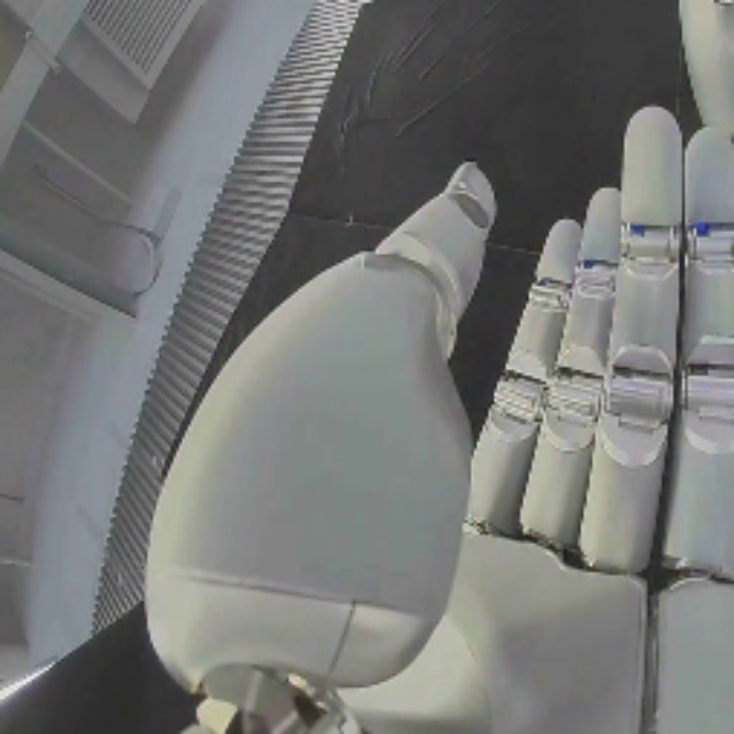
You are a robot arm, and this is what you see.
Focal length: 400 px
| the spot at (284,267) camera depth (m) | 1.1 |
| closest to lens, the spot at (160,449) or the spot at (423,21) | spot at (423,21) |
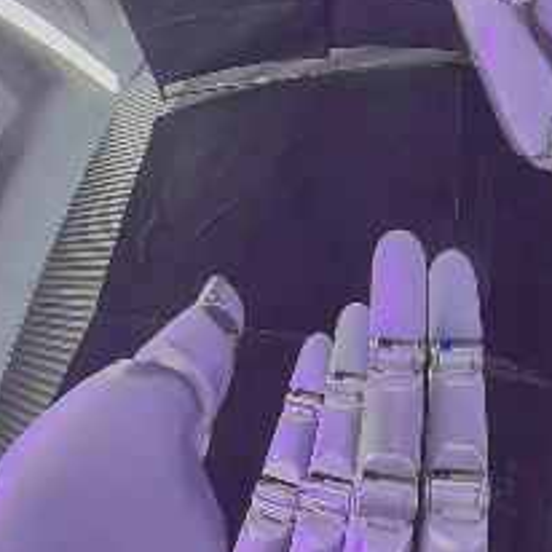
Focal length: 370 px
| the spot at (336,234) camera depth (m) | 0.9 |
| closest to lens, the spot at (140,119) or the spot at (22,304) | spot at (22,304) |
